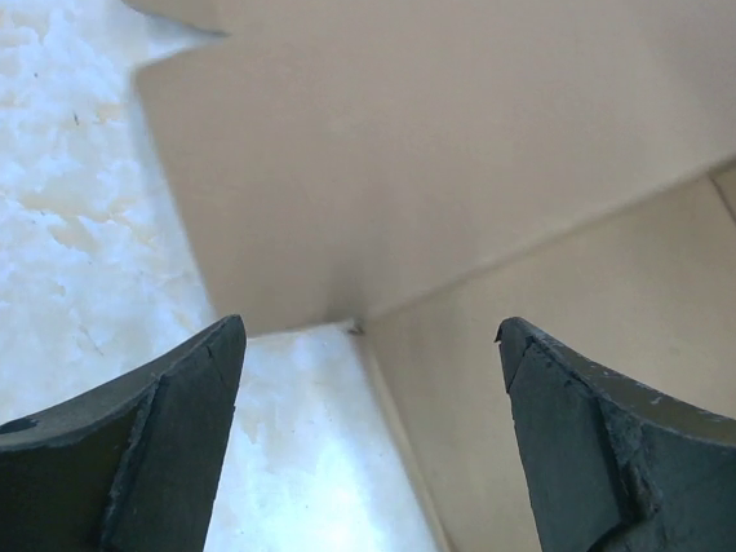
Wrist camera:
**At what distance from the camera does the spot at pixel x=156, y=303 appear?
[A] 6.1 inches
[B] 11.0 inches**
B

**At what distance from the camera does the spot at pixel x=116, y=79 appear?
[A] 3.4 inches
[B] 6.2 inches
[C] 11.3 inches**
C

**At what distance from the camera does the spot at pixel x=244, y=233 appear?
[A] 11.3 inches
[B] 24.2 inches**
A

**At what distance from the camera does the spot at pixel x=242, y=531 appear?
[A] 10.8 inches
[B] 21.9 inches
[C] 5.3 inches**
A

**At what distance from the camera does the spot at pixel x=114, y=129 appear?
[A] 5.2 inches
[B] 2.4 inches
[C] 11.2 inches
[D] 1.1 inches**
C

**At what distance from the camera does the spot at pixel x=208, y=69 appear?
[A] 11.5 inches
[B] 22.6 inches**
A

